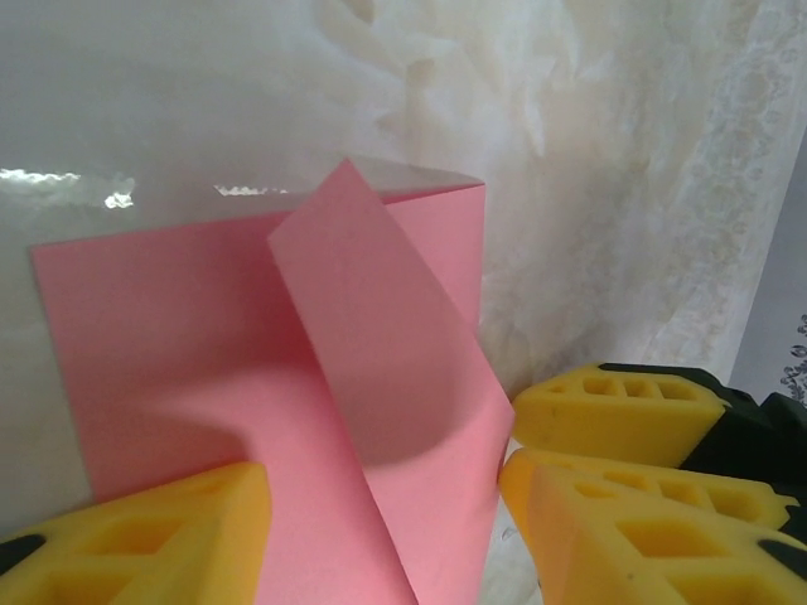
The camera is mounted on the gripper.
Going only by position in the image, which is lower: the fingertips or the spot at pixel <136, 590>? the spot at pixel <136, 590>
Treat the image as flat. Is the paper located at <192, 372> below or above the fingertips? above
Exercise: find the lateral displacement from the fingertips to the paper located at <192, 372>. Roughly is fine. 3 centimeters left
